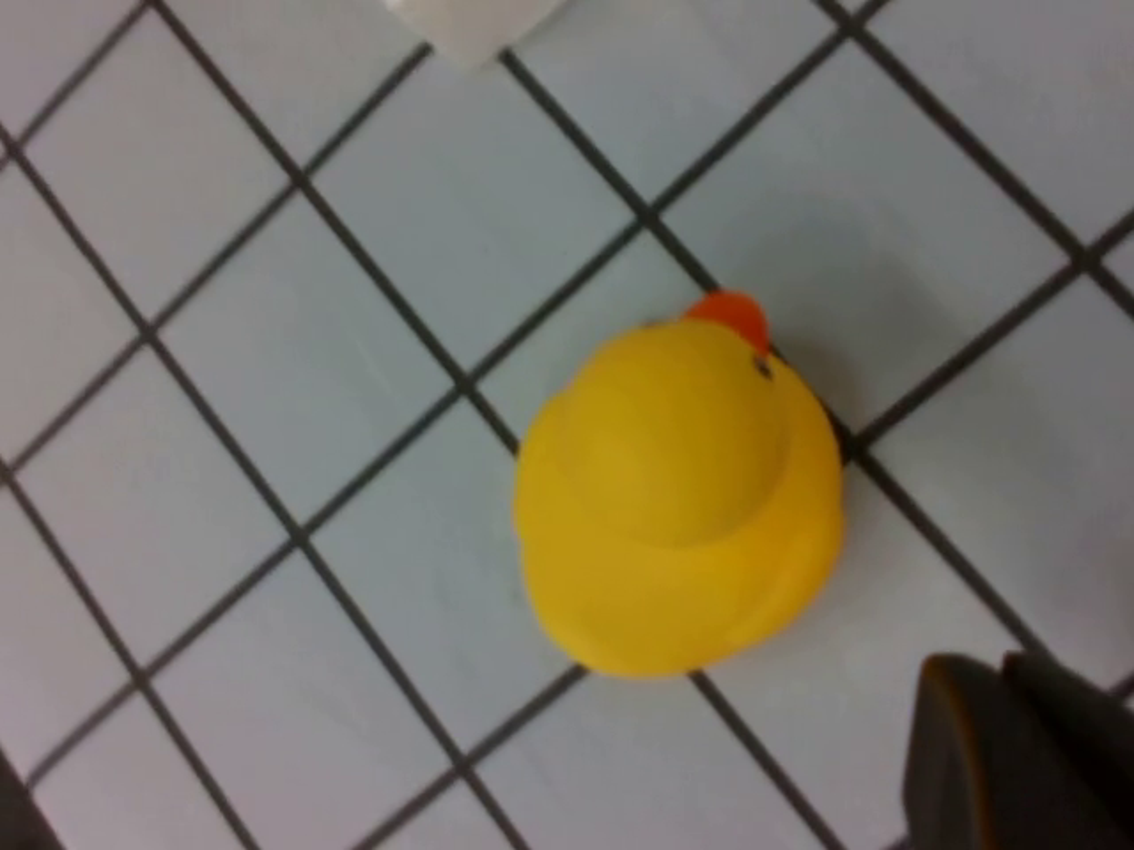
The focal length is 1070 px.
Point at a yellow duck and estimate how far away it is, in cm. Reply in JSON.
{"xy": [679, 514], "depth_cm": 13.0}
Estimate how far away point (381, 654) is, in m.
0.188
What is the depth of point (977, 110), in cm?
15.9
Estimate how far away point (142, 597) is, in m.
0.204
